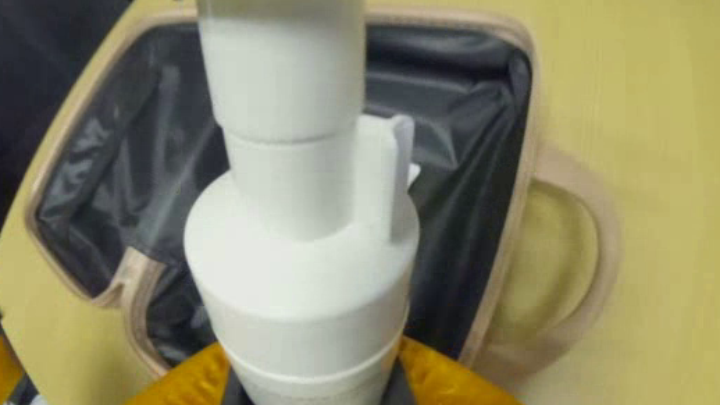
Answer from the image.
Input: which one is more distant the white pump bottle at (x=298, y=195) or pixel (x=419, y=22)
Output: pixel (x=419, y=22)
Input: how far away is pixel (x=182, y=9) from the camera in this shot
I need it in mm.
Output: 460
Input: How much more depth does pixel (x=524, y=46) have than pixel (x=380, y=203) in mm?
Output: 218
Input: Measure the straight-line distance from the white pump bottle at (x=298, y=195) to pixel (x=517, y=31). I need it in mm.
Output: 291
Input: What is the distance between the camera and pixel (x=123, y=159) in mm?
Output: 397
